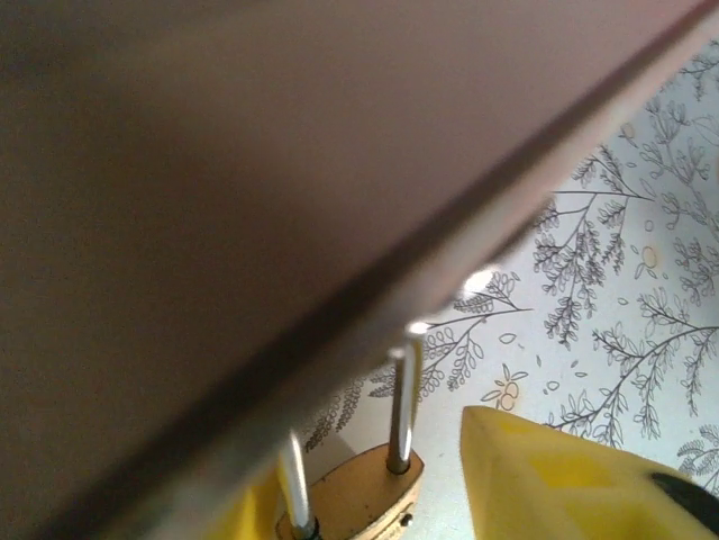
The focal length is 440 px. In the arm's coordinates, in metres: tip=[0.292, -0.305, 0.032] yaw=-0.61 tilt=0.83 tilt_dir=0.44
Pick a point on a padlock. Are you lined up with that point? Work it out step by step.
Padlock: at (358, 502)
Where the gripper would land if it went straight down: (371, 431)
Gap right in the image ≈ -0.007 m
Gap up in the image ≈ -0.012 m
Image right, in the arm's axes = (cos(yaw), sin(yaw)) = (cos(-0.61), sin(-0.61)) = (0.820, -0.573)
Image up, in the arm's axes = (-sin(yaw), cos(yaw)) = (0.573, 0.820)
Move = gap right × image right + gap up × image up = -0.007 × (0.820, -0.573) + (-0.012) × (0.573, 0.820) = (-0.013, -0.006) m
Target = tip + move = (0.292, -0.305) + (-0.013, -0.006) = (0.279, -0.311) m
Distance to move = √((-0.013)² + (-0.006)²) = 0.014 m
Lined up (within 0.02 m)? 0.014 < 0.02, so yes
